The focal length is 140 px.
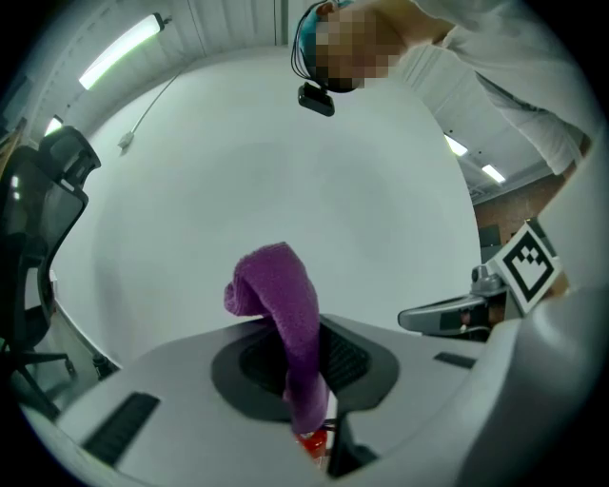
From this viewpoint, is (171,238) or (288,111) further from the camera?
(288,111)

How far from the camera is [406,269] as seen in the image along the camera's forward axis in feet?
1.333

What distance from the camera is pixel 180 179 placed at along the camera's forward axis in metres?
0.391

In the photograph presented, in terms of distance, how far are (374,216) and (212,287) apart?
530 millimetres

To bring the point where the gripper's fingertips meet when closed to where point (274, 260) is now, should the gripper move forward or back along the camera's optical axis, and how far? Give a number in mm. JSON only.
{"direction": "back", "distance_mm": 20}

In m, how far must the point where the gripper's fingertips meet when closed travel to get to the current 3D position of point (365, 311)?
0.356

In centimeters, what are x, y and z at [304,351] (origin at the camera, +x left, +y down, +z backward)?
(0.0, 7.2, -8.3)

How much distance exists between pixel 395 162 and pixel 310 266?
51.0cm

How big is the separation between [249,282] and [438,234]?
64.7cm

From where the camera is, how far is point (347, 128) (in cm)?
46.3

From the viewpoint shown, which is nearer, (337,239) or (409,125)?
(337,239)

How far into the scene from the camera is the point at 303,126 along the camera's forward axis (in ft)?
1.471

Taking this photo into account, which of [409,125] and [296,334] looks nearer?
[296,334]

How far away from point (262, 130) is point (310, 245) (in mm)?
454

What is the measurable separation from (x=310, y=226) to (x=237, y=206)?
8.82 inches

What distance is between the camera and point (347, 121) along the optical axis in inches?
18.49

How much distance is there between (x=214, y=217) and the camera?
386 mm

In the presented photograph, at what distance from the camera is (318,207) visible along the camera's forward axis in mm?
411

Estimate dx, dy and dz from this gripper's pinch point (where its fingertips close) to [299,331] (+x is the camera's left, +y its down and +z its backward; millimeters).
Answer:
(11, 3, 27)

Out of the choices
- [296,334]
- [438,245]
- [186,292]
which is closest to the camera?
[296,334]

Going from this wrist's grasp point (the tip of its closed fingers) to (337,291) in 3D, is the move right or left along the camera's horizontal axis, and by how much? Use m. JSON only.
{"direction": "right", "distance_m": 0.083}

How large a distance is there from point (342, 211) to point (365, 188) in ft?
0.402

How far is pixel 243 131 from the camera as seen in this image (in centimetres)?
43.0

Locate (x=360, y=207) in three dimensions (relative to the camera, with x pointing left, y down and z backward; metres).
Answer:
(-0.172, -0.110, -0.421)

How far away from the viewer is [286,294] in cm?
8.6

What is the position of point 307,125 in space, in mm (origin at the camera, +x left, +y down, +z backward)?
(-12, -447, -451)

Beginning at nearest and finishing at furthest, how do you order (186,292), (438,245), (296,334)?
(296,334)
(186,292)
(438,245)
